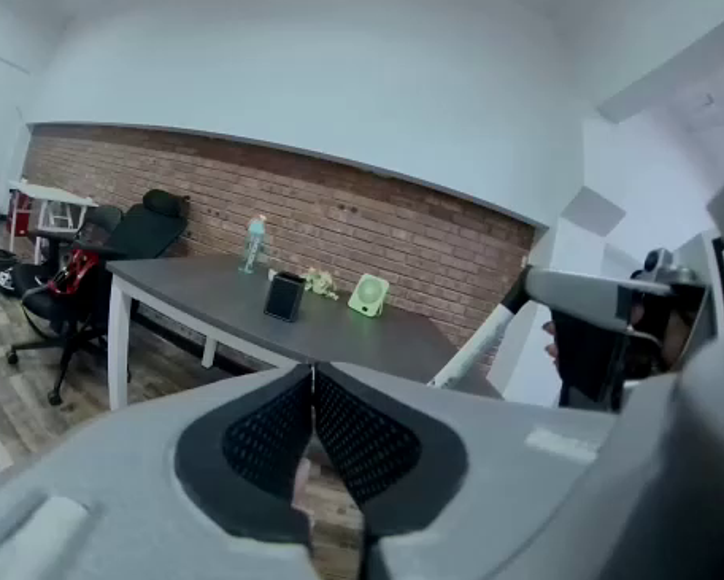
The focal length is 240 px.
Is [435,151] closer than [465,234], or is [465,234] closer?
[435,151]

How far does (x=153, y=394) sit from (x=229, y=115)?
5.426 feet

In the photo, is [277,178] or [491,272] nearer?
[277,178]

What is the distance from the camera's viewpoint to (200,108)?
1001 mm

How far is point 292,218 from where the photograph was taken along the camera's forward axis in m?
1.286

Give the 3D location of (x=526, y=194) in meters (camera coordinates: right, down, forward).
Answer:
(0.924, -0.482, 1.157)

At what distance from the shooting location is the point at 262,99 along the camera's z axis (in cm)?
101.6

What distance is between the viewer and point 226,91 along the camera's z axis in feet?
3.244

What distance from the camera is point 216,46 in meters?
0.905

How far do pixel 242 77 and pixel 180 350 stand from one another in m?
1.878

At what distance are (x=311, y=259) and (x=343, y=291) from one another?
256 mm

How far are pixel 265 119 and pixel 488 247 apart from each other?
4.834 feet

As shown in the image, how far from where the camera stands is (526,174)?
113.5 centimetres

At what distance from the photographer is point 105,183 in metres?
1.174

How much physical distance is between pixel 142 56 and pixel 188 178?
132.7 cm

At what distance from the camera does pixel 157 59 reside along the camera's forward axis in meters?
0.875

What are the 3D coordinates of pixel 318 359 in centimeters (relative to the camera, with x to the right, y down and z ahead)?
(-9.7, 16.3, 54.7)

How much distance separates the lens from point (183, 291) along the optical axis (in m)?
0.579

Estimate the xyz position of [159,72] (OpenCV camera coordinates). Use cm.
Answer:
(-144.3, -156.4, 90.6)

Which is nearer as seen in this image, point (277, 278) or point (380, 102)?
point (277, 278)

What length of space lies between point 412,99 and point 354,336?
1227 mm
